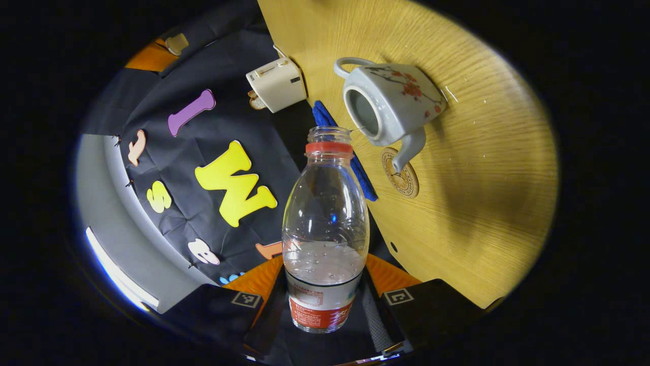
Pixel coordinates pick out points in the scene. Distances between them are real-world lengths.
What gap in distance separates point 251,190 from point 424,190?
1.966ft

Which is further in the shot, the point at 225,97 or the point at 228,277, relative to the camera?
the point at 228,277

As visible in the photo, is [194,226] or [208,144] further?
[194,226]

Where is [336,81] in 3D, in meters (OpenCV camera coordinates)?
(0.029, -0.276, 0.303)

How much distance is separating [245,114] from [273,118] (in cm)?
13.0

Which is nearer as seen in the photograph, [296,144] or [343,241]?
[343,241]

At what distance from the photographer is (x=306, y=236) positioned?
8.8 centimetres

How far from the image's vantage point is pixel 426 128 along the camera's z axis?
0.158 metres

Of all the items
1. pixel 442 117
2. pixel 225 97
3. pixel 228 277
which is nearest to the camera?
pixel 442 117

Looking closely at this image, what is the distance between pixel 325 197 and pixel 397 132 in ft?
0.239

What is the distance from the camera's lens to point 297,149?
583 mm

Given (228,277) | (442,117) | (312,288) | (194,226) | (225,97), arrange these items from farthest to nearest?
(228,277)
(194,226)
(225,97)
(442,117)
(312,288)

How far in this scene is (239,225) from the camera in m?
0.650

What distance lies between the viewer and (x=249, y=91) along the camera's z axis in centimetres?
51.4

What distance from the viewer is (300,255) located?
3.50 inches

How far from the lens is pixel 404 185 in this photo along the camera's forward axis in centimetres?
31.1

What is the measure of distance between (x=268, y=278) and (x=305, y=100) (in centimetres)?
64.8

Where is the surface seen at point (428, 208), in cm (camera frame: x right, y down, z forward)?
(19.8, 5.0, 25.7)

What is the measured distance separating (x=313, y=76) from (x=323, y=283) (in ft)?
1.786

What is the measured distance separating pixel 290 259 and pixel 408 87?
16.1 cm

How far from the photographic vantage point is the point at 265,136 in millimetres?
565

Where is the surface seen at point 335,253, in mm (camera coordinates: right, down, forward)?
(7, 45, 86)

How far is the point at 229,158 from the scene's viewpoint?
1.879ft
